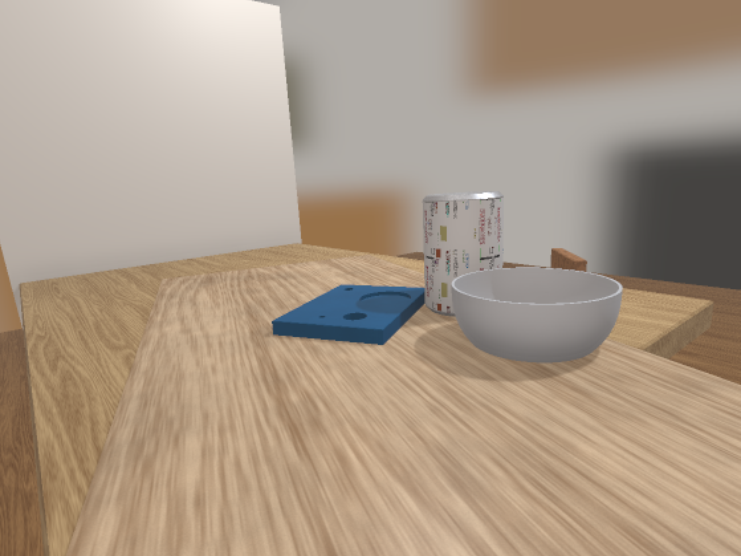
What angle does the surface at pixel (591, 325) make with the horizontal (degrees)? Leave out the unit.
81
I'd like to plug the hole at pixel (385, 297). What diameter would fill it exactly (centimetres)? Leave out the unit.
5.2
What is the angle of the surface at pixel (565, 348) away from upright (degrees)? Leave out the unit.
26
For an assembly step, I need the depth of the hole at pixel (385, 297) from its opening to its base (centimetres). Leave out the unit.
0.4
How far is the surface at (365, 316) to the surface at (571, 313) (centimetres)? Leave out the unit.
17.3
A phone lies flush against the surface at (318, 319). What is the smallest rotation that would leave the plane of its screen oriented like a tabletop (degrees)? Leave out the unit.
2
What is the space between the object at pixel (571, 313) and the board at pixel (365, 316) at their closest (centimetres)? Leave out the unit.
5.0
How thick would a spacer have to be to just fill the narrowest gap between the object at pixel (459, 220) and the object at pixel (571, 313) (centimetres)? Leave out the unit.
0.6
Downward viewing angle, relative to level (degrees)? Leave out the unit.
12
